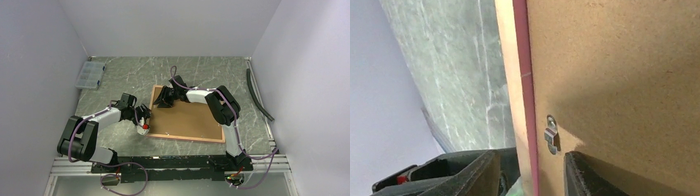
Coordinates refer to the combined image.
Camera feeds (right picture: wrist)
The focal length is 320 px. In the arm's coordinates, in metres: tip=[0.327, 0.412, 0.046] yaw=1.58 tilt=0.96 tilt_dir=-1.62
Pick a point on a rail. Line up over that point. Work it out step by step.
Rail: pixel (515, 74)
Going straight down, the gripper lands at: (558, 141)
Error right in the picture: about -0.029 m
Error up in the picture: about 0.025 m
Picture right, in the arm's axes = (cos(yaw), sin(yaw)) = (cos(1.58), sin(1.58)) = (-0.009, 1.000)
Picture up, in the arm's axes = (-sin(yaw), cos(yaw)) = (-1.000, -0.009)
Move = error right * picture right + error up * picture up = -0.029 * (-0.009, 1.000) + 0.025 * (-1.000, -0.009) = (-0.025, -0.029) m
New position = tip + move = (0.327, 0.412) + (-0.025, -0.029) = (0.302, 0.383) m
Length of the move = sqrt((-0.025)^2 + (-0.029)^2) = 0.038 m
Lined up before moving (within 0.02 m)? 0.038 >= 0.02, so no
